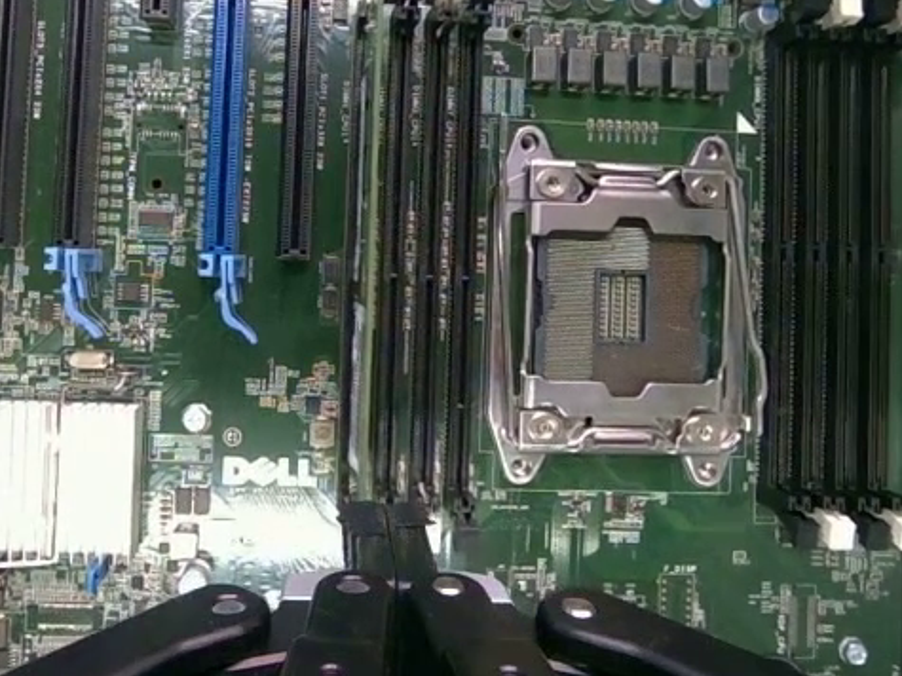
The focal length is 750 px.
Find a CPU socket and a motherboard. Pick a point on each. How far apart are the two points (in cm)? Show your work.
CPU socket: pixel (635, 357), depth ≈ 21.8 cm
Motherboard: pixel (384, 145), depth ≈ 21.8 cm
Difference in the image plane ≈ 9.6 cm
Depth difference = 21.8 − 21.8 = 0.0 cm
Total distance = √(difference in the image plane² + depth difference²) = √(9.6² + 0.0²) = 9.6 cm
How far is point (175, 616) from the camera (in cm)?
8.9
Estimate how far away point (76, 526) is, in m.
0.201
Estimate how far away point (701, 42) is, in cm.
22.5
